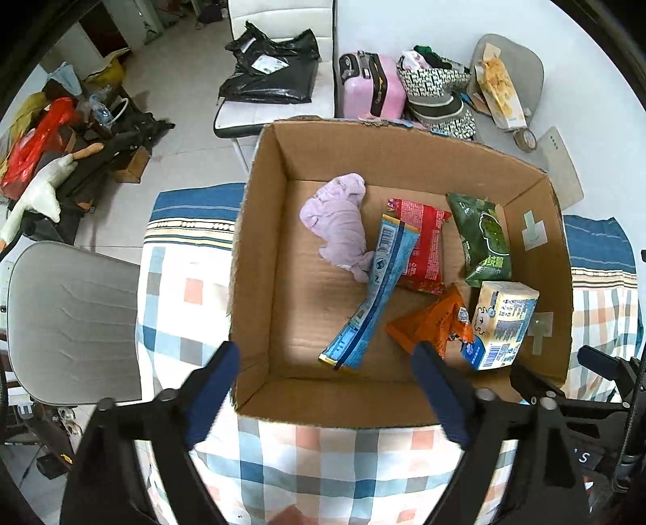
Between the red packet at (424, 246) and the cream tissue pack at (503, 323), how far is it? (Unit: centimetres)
About 11.7 cm

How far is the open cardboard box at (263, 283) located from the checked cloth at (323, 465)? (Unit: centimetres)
About 22.3 cm

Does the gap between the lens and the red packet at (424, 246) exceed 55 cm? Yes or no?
No

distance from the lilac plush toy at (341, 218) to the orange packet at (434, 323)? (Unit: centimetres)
About 13.8 cm

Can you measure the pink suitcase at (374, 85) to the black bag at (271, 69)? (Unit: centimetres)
About 36.4 cm

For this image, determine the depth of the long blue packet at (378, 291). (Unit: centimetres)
About 22.9 cm

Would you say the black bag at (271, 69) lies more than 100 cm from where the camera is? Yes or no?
No

